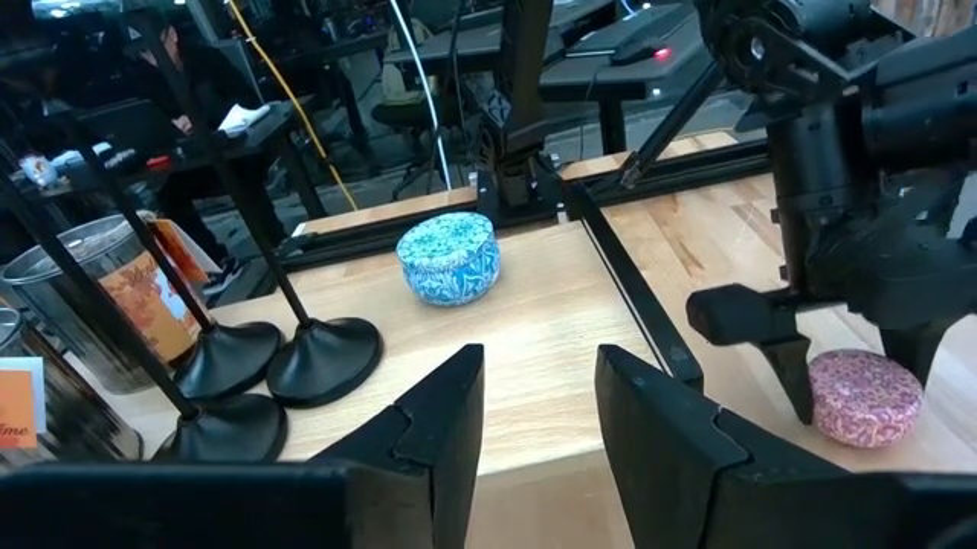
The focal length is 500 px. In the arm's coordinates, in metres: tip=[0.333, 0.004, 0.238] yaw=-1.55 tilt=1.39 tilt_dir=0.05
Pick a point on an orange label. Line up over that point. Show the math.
Orange label: at (19, 432)
Spot straight below the gripper: below the picture
Error right in the picture ~ -0.207 m
Error up in the picture ~ 0.051 m
Picture right, in the arm's axes = (cos(yaw), sin(yaw)) = (cos(-1.55), sin(-1.55)) = (0.021, -1.000)
Picture up, in the arm's axes = (-sin(yaw), cos(yaw)) = (1.000, 0.021)
Move = error right * picture right + error up * picture up = -0.207 * (0.021, -1.000) + 0.051 * (1.000, 0.021) = (0.047, 0.208) m
Goal = tip + move = (0.333, 0.004) + (0.047, 0.208) = (0.380, 0.212) m
Length of the move = sqrt(0.047**2 + 0.208**2) = 0.213 m
Lined up before the move (within 0.02 m)? 0.213 >= 0.02, so no
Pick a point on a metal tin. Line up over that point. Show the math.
Metal tin: at (89, 435)
Spot straight below the gripper: below the picture
Error right in the picture ~ -0.222 m
Error up in the picture ~ 0.080 m
Picture right, in the arm's axes = (cos(yaw), sin(yaw)) = (cos(-1.55), sin(-1.55)) = (0.021, -1.000)
Picture up, in the arm's axes = (-sin(yaw), cos(yaw)) = (1.000, 0.021)
Move = error right * picture right + error up * picture up = -0.222 * (0.021, -1.000) + 0.080 * (1.000, 0.021) = (0.075, 0.224) m
Goal = tip + move = (0.333, 0.004) + (0.075, 0.224) = (0.408, 0.228) m
Length of the move = sqrt(0.075**2 + 0.224**2) = 0.236 m
Lined up before the move (within 0.02 m)? 0.236 >= 0.02, so no
